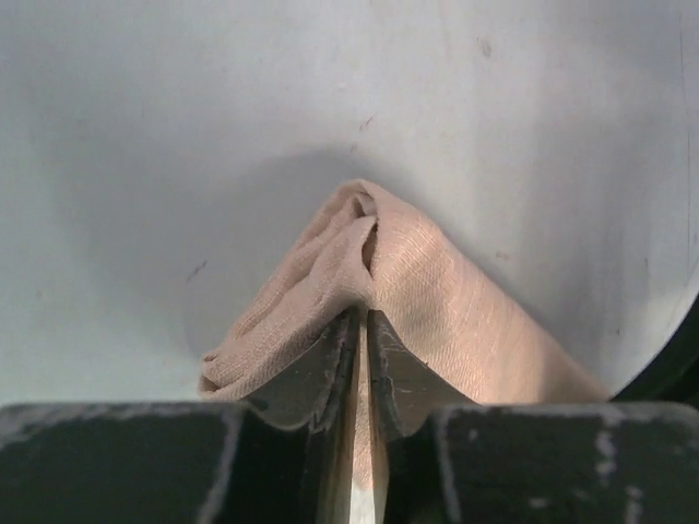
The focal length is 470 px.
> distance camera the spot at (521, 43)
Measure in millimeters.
173 millimeters
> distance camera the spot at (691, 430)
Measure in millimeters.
32 millimeters
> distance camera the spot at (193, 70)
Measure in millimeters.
131 millimeters
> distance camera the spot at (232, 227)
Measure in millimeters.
142 millimeters
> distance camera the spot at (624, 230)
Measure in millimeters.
212 millimeters
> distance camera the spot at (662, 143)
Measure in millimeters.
214 millimeters
